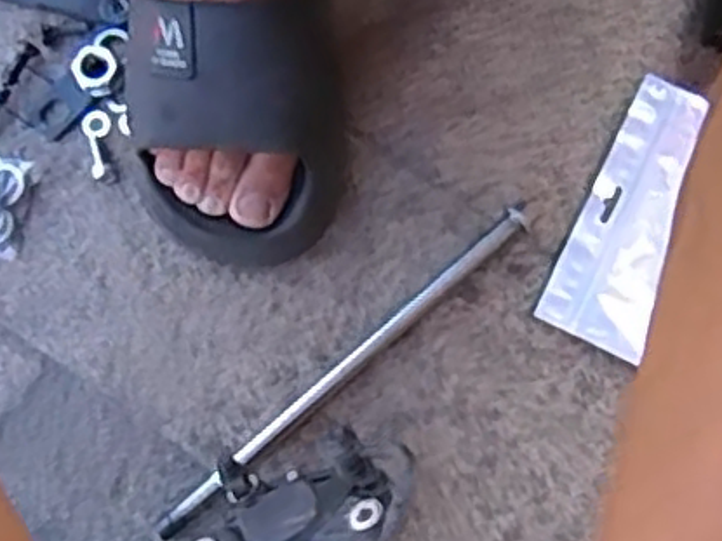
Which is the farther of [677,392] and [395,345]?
[395,345]

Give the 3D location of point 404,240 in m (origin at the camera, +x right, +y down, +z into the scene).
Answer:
(0.025, -0.017, 0.568)

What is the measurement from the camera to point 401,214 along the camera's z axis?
22.56 inches

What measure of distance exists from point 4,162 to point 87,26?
0.305ft

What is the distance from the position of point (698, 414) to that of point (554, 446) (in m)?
0.327

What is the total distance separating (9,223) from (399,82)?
9.23 inches

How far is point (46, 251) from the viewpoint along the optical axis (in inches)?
22.56

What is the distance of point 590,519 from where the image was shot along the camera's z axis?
53.5 centimetres

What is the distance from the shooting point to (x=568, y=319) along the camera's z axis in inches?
21.60

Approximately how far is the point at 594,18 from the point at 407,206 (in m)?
0.159

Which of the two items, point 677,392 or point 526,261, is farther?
point 526,261

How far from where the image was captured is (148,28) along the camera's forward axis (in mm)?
537

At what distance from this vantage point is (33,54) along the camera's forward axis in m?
0.593

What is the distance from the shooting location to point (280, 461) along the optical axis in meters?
0.544

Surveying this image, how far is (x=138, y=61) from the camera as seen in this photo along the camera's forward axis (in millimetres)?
547

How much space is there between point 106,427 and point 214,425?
0.059 meters

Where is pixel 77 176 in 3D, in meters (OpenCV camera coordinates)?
(-0.162, -0.054, 0.583)

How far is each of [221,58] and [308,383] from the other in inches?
7.13

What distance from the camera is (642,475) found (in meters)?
0.233

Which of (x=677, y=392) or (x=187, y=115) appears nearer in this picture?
(x=677, y=392)

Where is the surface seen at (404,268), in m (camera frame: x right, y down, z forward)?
(0.025, -0.001, 0.562)
